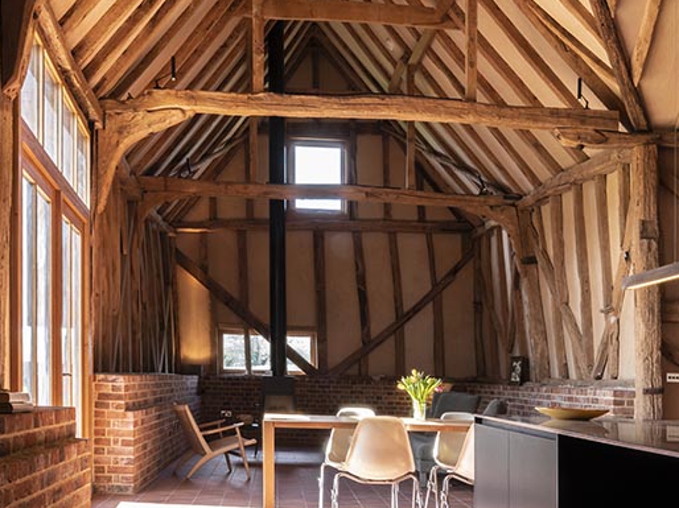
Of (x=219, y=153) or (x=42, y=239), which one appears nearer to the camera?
(x=42, y=239)

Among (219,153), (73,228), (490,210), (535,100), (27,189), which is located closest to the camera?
(27,189)

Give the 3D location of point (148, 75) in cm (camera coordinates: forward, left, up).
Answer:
(892, 175, 161)

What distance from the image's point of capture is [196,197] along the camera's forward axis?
14.3 m

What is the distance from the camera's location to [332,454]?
6.37 meters

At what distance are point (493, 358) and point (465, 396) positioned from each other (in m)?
2.60

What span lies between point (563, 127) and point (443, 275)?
22.4ft

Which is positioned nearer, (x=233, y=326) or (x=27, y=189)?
(x=27, y=189)

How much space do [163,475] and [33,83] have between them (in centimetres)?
505

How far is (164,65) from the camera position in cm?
937

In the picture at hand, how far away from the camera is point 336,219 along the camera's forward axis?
49.1 ft

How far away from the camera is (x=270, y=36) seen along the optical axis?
13.1 meters

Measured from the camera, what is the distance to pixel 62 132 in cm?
712

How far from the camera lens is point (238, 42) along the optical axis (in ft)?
37.7

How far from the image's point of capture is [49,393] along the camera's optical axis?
21.5ft

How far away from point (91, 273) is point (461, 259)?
7.95 m

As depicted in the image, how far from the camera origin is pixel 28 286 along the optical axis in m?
5.95

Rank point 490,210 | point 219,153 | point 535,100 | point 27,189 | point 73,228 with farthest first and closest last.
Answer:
point 219,153, point 490,210, point 535,100, point 73,228, point 27,189

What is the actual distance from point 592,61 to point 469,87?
41.2 inches

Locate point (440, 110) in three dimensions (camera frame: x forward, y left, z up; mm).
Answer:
(8251, -860, 1206)

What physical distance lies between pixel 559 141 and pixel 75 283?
482cm

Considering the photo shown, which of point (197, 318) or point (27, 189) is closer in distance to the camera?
point (27, 189)

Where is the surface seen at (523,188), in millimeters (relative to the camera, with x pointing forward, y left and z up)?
(11591, -2223, 774)
